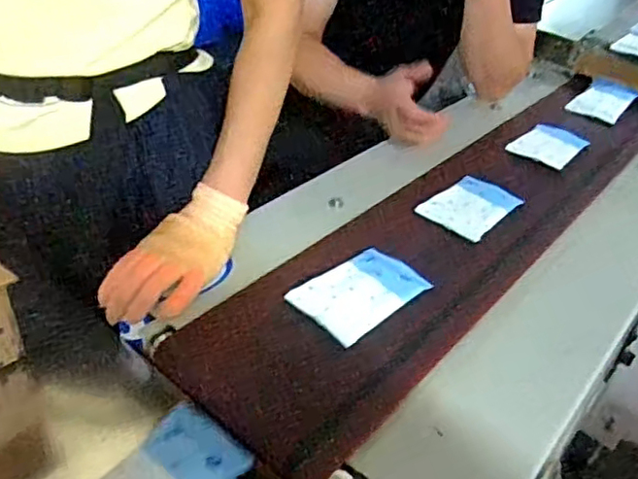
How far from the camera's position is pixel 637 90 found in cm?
106.9

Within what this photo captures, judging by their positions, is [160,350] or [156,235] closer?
[160,350]

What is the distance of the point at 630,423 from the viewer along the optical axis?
1450mm

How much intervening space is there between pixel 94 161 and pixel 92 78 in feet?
0.273

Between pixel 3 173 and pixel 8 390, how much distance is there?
0.716ft

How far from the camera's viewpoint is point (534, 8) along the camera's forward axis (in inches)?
39.57

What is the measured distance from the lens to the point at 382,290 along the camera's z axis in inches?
25.23

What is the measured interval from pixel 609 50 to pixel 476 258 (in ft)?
2.242

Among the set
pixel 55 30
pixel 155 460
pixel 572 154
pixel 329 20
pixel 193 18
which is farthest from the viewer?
pixel 329 20

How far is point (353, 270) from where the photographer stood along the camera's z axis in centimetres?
66.2

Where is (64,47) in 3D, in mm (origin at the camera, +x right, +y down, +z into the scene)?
(-229, -175, 582)

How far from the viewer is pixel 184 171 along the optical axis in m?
0.678

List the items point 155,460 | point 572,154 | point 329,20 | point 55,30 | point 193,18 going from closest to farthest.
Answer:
point 155,460 < point 55,30 < point 193,18 < point 572,154 < point 329,20

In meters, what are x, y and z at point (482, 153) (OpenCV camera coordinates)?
(0.247, -0.129, 0.926)

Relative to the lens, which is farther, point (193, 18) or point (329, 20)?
point (329, 20)

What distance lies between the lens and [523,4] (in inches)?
39.85

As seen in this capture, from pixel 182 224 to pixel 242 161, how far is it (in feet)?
0.310

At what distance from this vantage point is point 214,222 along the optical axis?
0.679 m

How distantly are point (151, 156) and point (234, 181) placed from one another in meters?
0.090

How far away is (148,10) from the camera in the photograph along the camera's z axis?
0.601 metres

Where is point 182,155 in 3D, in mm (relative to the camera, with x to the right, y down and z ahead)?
(-143, -89, 674)

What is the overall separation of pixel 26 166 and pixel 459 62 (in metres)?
0.653

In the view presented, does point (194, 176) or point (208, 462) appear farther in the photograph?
point (194, 176)
